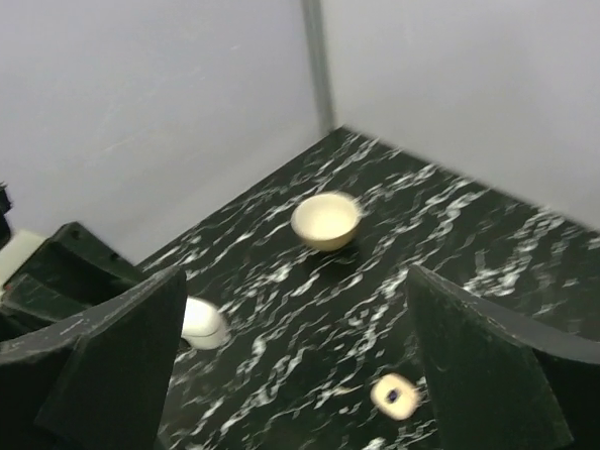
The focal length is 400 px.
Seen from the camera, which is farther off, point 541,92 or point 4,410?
point 541,92
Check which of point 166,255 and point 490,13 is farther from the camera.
point 166,255
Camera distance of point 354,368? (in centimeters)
55.8
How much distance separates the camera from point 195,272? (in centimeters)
73.3
